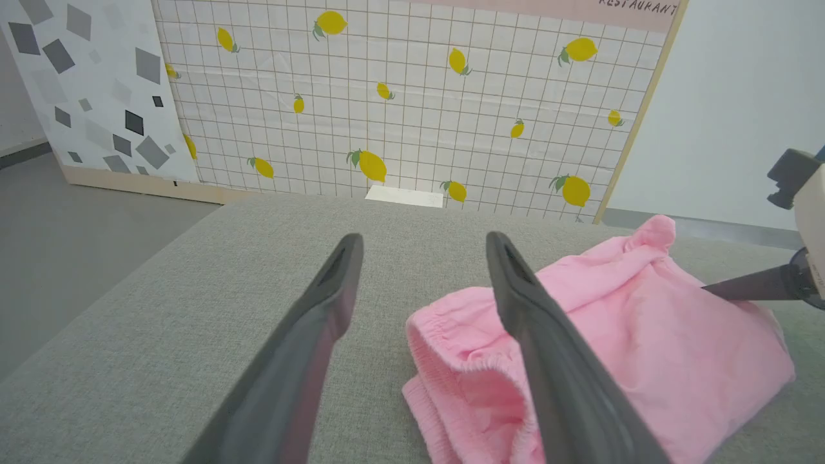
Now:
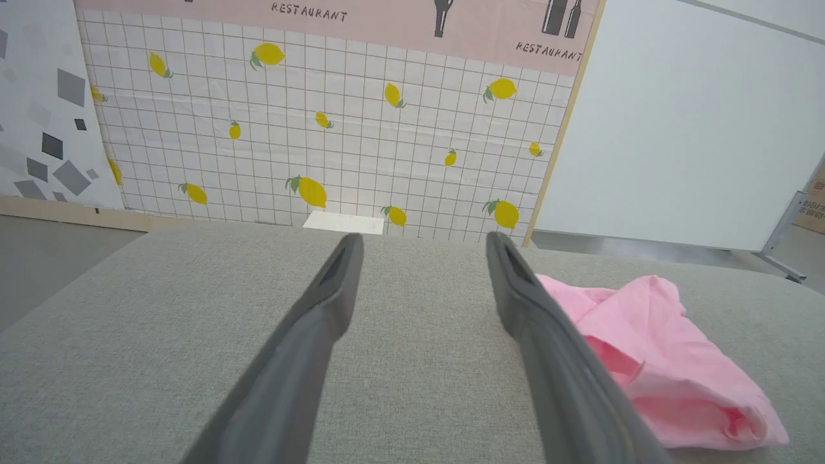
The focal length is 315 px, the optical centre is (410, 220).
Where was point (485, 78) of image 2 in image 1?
[561, 38]
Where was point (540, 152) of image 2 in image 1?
[620, 121]
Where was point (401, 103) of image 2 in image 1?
[466, 70]
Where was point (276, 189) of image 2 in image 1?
[337, 163]
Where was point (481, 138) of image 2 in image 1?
[552, 107]
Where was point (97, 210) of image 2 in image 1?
[175, 183]
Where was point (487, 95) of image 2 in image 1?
[563, 58]
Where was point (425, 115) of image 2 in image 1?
[491, 82]
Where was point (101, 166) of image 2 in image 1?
[177, 141]
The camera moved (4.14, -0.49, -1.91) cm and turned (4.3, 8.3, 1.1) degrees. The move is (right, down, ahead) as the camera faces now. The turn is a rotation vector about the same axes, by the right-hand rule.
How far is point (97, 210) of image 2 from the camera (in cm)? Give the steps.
Same point in image 1: (175, 183)
Lens distortion: too large to triangulate
Estimated depth ≈ 96.6 cm
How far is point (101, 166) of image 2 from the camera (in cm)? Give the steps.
Same point in image 1: (177, 141)
Lens distortion: too large to triangulate
Estimated depth ≈ 88.9 cm
